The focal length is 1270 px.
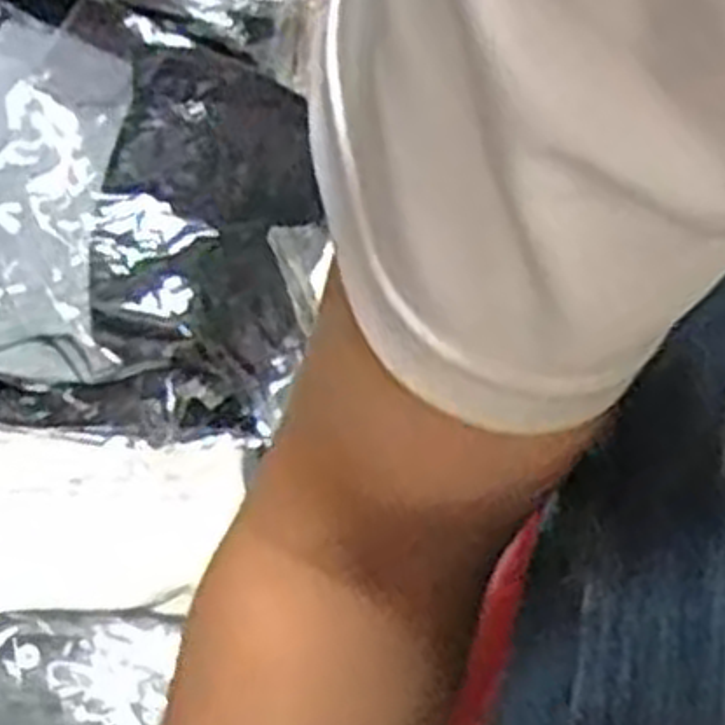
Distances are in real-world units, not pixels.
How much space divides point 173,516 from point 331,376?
379 mm

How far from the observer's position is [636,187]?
0.864ft

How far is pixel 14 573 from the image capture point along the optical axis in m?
0.696

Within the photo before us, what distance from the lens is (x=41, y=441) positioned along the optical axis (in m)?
0.746

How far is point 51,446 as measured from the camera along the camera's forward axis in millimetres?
746

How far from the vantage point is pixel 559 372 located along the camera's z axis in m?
0.310

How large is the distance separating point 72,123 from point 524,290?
0.573 m

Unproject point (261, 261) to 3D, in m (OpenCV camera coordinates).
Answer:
(-0.063, -0.061, 0.774)

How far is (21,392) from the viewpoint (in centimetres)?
74.8

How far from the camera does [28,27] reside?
2.815 ft

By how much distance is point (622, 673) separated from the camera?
1.005 ft

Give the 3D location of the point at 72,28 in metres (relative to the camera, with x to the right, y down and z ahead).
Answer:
(-0.197, -0.226, 0.853)

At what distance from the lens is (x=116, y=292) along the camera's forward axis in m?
0.732

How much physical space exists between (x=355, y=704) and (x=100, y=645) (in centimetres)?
33.9

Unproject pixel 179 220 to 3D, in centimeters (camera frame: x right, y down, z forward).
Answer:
(-11.2, -8.6, 77.2)
